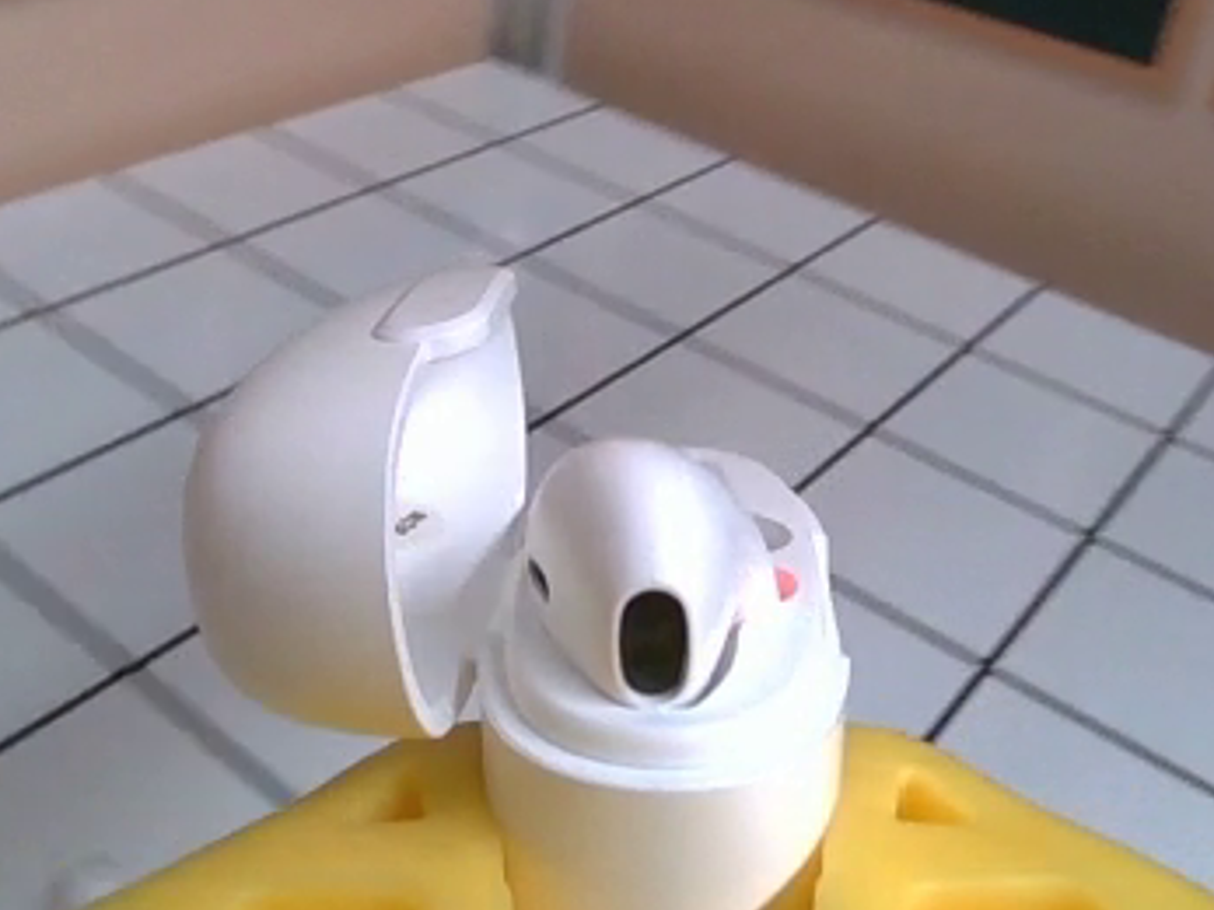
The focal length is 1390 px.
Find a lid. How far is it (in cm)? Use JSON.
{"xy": [358, 474], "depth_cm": 7.1}
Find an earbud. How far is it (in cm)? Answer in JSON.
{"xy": [645, 561], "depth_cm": 7.1}
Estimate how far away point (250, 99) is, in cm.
79.6
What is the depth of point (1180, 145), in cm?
73.2
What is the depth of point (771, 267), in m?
0.714
